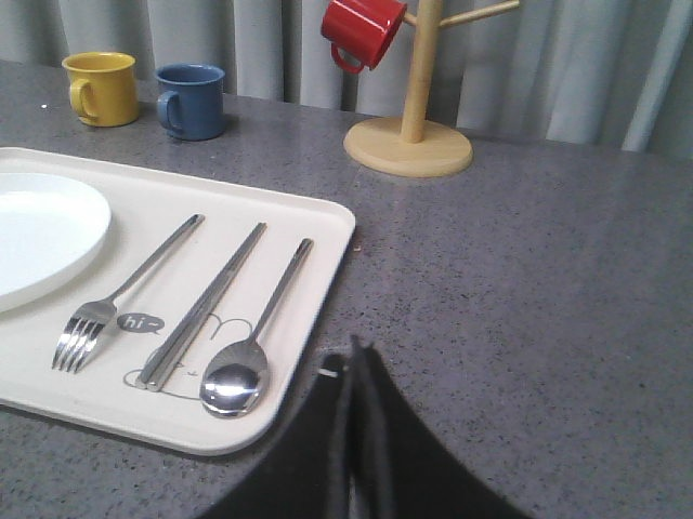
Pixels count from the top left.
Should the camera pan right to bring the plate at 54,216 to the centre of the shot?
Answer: no
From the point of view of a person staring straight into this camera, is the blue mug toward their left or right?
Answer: right
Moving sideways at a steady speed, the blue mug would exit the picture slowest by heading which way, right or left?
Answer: right
